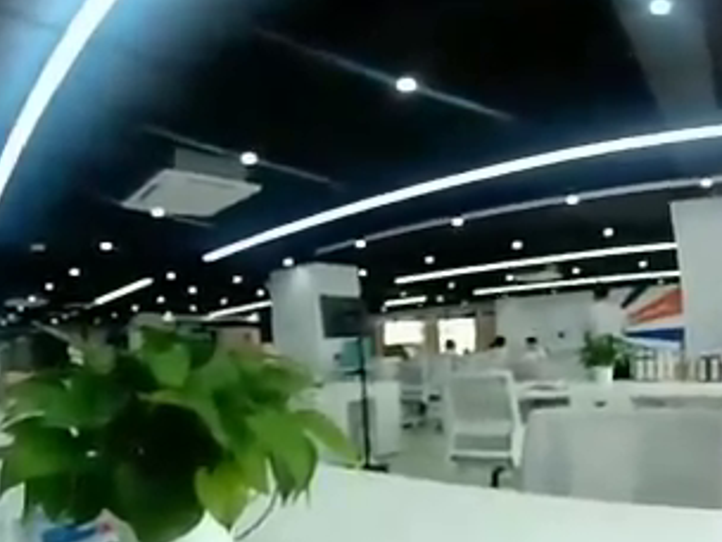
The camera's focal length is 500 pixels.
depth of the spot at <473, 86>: 3.11 m
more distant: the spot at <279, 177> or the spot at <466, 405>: The spot at <279, 177>
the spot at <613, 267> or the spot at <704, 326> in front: The spot at <704, 326>
